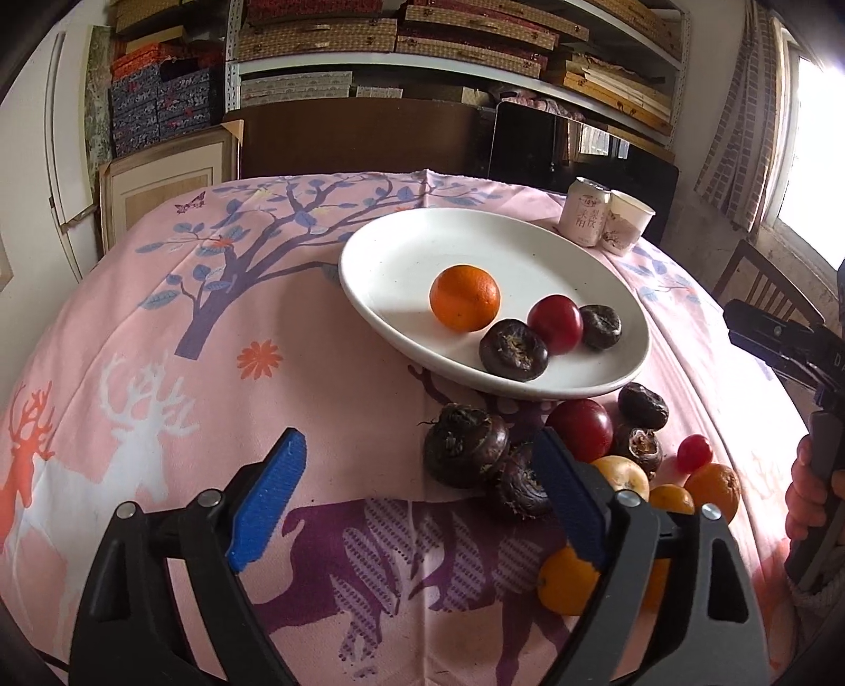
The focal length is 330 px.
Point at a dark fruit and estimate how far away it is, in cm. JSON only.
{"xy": [512, 351], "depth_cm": 18.2}
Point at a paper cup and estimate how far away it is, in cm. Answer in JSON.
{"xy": [629, 215], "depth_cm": 34.7}
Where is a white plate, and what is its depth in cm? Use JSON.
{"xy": [391, 260], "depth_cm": 27.4}
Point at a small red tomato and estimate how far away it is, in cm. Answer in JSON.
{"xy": [555, 317], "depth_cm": 19.3}
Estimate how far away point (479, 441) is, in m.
0.131
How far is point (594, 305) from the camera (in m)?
0.227
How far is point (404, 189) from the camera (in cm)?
43.6
